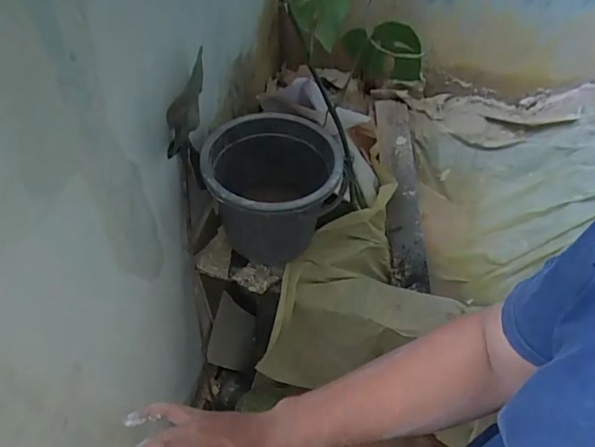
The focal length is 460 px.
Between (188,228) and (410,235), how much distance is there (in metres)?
0.59

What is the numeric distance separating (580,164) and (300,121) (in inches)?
26.79

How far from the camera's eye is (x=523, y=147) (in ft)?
4.35

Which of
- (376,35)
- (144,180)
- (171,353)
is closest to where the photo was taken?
(144,180)

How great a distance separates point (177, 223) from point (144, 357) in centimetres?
30.6

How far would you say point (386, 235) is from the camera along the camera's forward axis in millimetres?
1268

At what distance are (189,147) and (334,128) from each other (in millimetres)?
348

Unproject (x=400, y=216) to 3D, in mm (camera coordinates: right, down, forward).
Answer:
(284, -18, 1294)

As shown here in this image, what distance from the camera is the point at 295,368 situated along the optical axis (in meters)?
1.26

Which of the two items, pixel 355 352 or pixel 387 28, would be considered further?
pixel 355 352

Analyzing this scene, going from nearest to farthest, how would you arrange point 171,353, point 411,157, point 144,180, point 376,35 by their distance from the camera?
point 144,180 → point 376,35 → point 171,353 → point 411,157

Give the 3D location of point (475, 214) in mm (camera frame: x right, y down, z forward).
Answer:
(501, -26, 1330)

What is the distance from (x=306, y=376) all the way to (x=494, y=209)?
701mm

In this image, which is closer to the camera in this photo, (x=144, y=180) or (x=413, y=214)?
(x=144, y=180)

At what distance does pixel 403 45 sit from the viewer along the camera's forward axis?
3.361 ft

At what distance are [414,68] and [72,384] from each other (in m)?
0.93

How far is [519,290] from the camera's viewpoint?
0.39 meters

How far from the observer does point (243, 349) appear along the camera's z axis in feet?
5.37

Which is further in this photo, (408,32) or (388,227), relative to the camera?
(388,227)

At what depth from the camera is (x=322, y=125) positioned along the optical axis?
1094 mm

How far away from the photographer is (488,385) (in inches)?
15.87

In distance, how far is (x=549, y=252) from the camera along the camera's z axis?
1.09 m

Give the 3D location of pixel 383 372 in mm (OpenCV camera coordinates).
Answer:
(78, 136, 420)
